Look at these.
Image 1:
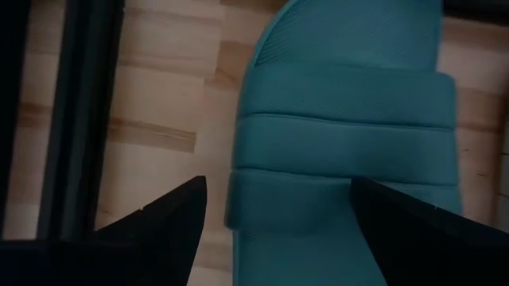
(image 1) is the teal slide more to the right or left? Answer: Right.
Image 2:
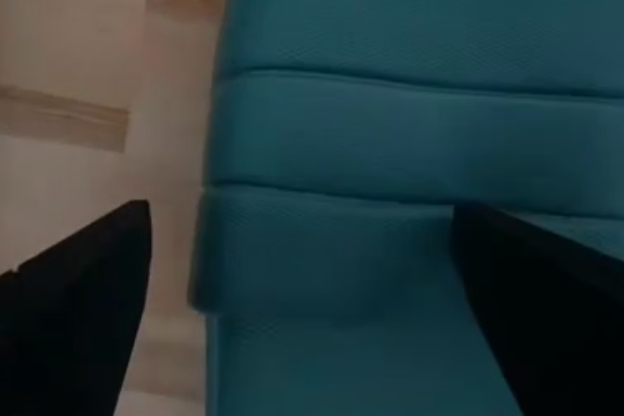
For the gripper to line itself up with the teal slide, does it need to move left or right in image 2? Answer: Right.
